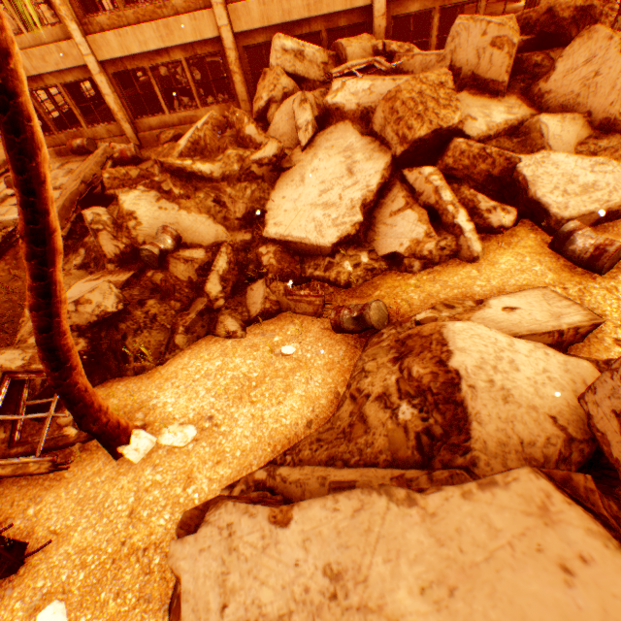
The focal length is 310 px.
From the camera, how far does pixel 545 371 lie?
3.36 meters

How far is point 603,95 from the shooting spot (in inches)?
261

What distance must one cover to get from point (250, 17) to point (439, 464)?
44.0 ft

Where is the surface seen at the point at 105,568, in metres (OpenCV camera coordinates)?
(-2.30, 2.89, 3.48)

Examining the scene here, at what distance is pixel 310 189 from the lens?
24.1 ft

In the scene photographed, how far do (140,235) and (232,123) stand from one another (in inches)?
184

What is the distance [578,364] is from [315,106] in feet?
28.5

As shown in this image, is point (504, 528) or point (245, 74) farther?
point (245, 74)

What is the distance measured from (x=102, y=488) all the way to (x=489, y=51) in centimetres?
1096

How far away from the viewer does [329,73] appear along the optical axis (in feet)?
29.4

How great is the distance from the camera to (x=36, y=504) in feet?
13.9

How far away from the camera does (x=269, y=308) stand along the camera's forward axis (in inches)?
250

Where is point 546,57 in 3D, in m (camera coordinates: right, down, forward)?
(5.78, -6.19, 7.60)

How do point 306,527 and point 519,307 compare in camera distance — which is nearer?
point 306,527

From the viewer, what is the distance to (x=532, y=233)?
19.0 feet

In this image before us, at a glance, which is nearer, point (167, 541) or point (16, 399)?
point (167, 541)

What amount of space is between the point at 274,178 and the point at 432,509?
25.7 ft

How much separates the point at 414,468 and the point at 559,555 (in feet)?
4.87

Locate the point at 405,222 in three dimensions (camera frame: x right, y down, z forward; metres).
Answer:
(1.92, -1.79, 6.31)

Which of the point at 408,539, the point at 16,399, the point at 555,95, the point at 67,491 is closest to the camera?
the point at 408,539

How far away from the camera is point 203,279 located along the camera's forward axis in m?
6.77

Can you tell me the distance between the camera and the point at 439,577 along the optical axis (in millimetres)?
1670

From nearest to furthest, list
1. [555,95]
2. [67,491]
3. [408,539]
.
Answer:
[408,539] < [67,491] < [555,95]
